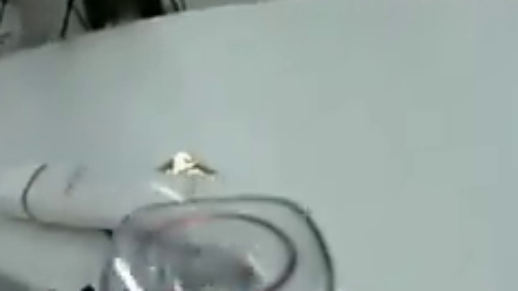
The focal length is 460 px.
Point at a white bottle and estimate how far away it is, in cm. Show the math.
Position in the image: (56, 192)
Edges: (90, 227), (96, 172)
Apparent span = √((96 - 90)² + (227 - 172)²) = 55 px
True span ≈ 3.6 cm
Depth = focal length × true span / apparent span = 460 × 3.6 / 55 = 30.1 cm
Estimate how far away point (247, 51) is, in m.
0.48
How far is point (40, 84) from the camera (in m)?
0.44
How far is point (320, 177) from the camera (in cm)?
33.4
